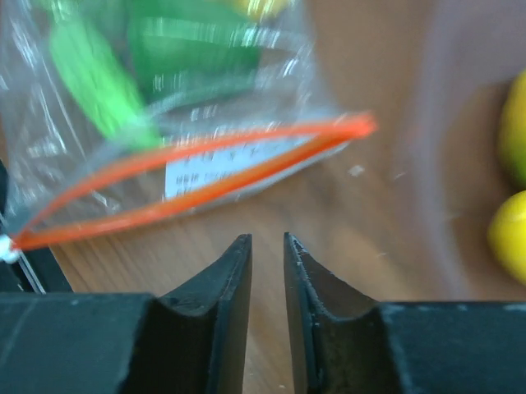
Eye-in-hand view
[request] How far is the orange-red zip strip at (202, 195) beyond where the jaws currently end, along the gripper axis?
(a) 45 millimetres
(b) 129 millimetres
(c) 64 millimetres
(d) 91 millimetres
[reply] (c)
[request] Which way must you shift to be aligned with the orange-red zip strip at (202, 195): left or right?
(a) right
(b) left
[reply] (b)
